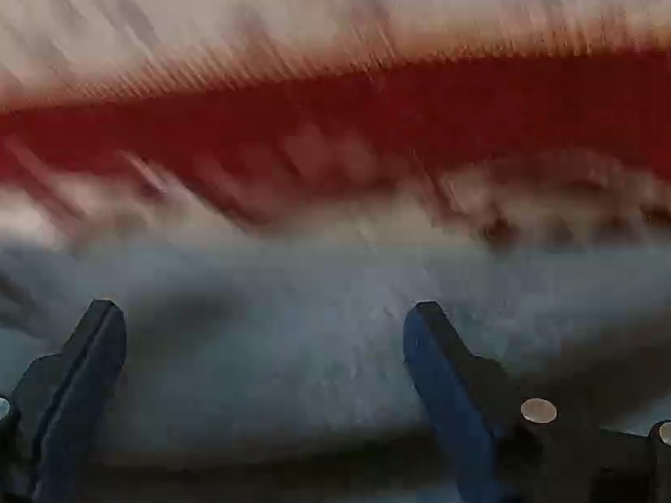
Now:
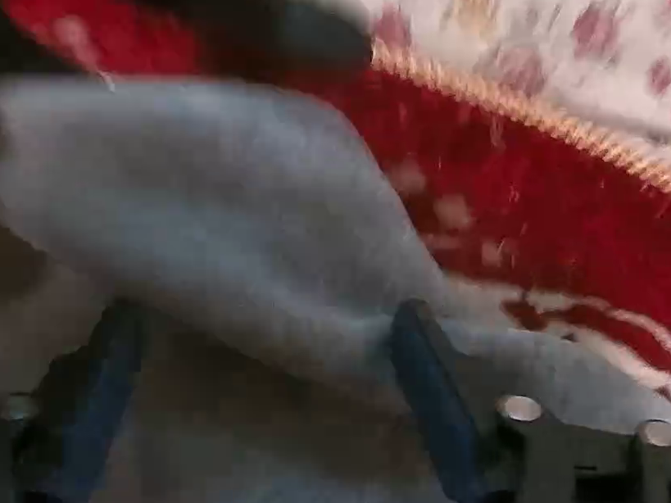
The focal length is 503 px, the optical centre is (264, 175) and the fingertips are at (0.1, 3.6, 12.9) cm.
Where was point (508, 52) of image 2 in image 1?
[351, 9]
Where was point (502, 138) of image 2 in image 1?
[386, 83]
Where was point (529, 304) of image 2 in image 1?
[444, 194]
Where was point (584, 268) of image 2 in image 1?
[494, 143]
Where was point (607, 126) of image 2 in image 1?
[465, 20]
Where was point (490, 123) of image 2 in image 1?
[371, 79]
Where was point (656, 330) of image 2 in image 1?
[584, 158]
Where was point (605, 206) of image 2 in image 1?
[499, 84]
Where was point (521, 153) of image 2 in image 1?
[403, 81]
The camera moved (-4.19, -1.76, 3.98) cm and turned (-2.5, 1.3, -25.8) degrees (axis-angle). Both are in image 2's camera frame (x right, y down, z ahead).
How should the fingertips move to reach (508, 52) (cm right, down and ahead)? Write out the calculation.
In image 1: (351, 9)
Lens distortion: too large to triangulate
Estimated depth ≈ 23.4 cm
Right of the camera ≈ 12.7 cm
Down from the camera ≈ -6.4 cm
Offset = (right, down, depth) - fingertips = (12.7, -6.4, 23.4) - (0.1, 3.6, 12.9) = (12.6, -10.0, 10.5) cm
Would closing now pinch that exact spot? no
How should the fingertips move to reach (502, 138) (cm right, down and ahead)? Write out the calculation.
In image 1: (386, 83)
Lens distortion: too large to triangulate
Estimated depth ≈ 23.8 cm
Right of the camera ≈ 12.3 cm
Down from the camera ≈ -1.9 cm
Offset = (right, down, depth) - fingertips = (12.3, -1.9, 23.8) - (0.1, 3.6, 12.9) = (12.2, -5.5, 10.9) cm
Would closing now pinch that exact spot? no
